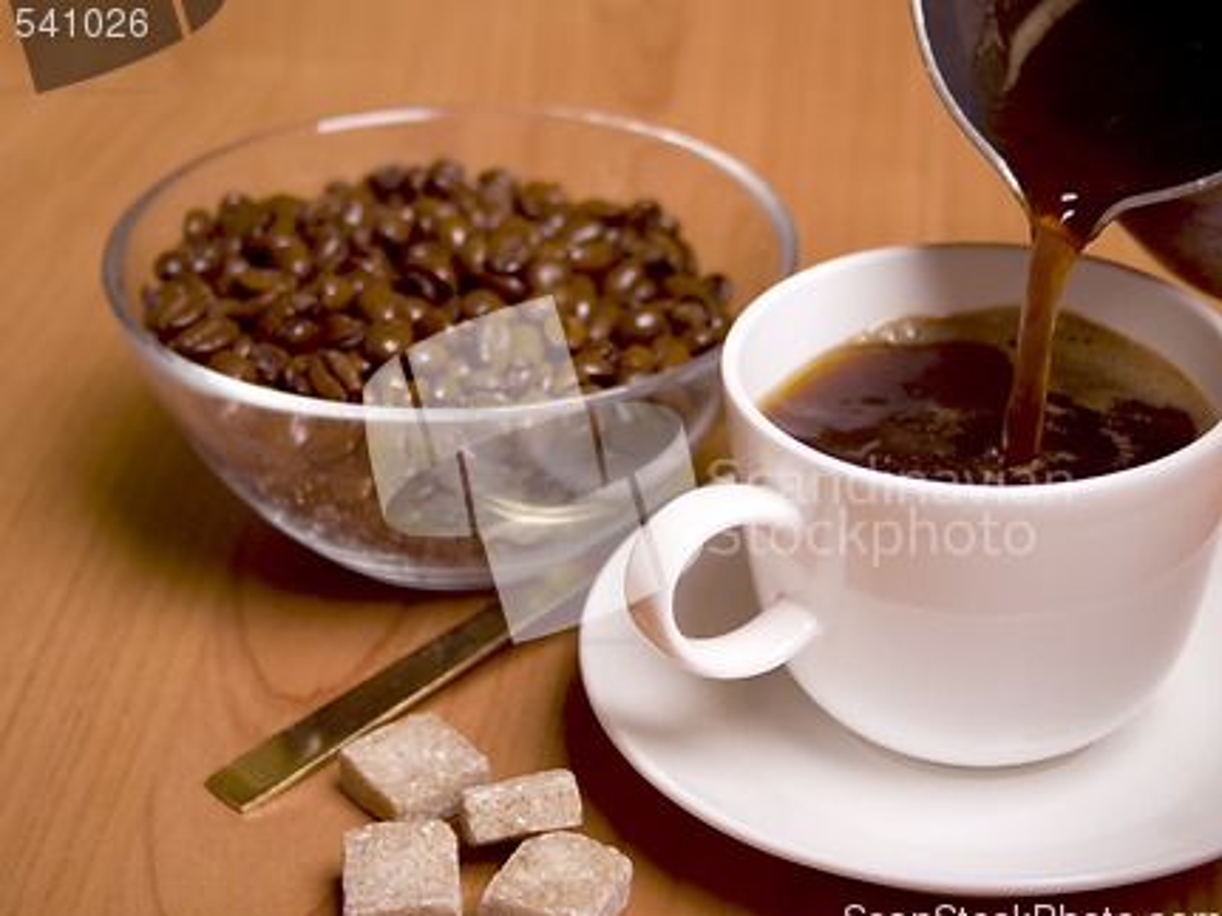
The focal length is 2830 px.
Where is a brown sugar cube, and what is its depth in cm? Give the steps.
Location: (412, 769)
Endpoints: (341, 775), (486, 764)
Apparent span = √((486 − 341)² + (775 − 764)²) = 145 px
Real span ≈ 2.7 cm
Depth = focal length × real span / apparent span = 2830 × 2.7 / 145 = 52.7 cm
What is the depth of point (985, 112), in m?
0.52
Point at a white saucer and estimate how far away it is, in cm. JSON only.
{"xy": [1030, 818], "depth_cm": 50.1}
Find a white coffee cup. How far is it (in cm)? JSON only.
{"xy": [954, 557], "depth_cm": 48.3}
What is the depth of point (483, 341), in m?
0.58
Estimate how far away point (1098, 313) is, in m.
0.54
